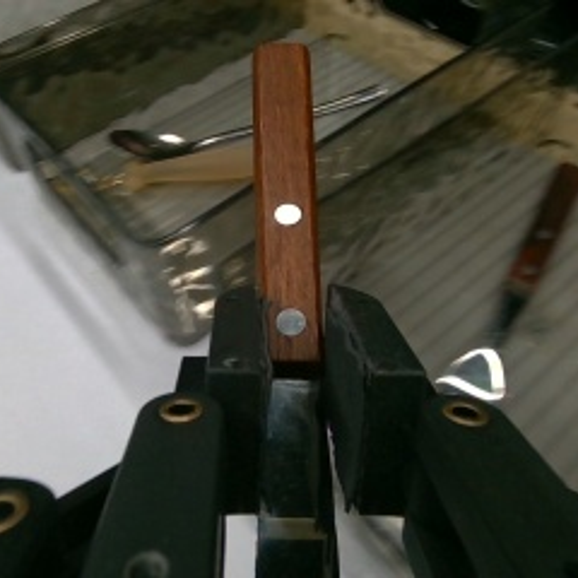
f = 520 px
| the brown wooden handle_width | 0.012 m. |
| foreground pick, the brown wooden handle vs the spoon | The brown wooden handle. |
| Euclidean distance the spoon seen at (213,138) to the brown wooden handle seen at (285,169) | 0.231 m. |
